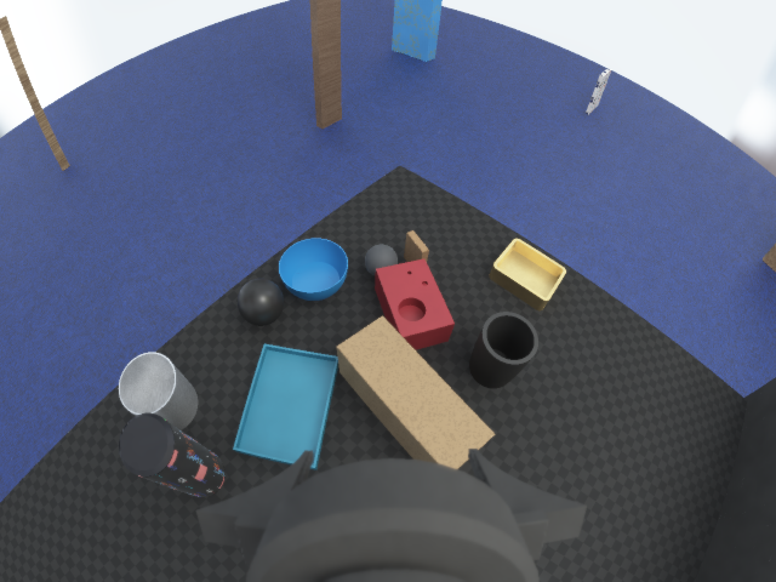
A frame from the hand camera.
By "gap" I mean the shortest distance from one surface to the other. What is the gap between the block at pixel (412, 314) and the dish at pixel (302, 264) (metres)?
0.035
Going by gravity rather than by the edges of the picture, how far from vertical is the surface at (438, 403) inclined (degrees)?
90
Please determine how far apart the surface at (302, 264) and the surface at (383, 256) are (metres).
0.115
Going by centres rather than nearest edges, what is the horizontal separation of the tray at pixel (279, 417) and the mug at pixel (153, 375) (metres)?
0.143
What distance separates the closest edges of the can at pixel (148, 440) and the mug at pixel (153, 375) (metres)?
0.008
